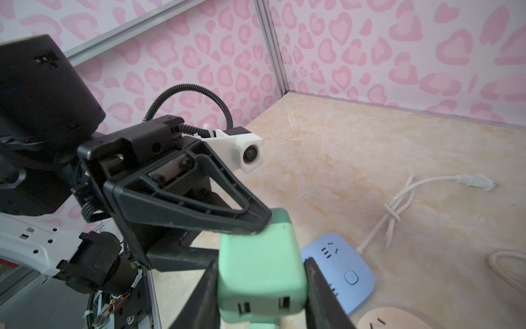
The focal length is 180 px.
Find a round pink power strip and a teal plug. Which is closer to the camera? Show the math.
Round pink power strip: pixel (382, 318), depth: about 22.3 cm
Teal plug: pixel (262, 281), depth: about 7.8 cm
Compare the depths: 7.8 < 22.3
Closer to the camera: teal plug
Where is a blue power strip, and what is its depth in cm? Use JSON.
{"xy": [348, 273], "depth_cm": 26.3}
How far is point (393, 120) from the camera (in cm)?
47.3
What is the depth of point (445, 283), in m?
0.24
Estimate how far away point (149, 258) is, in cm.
12.3
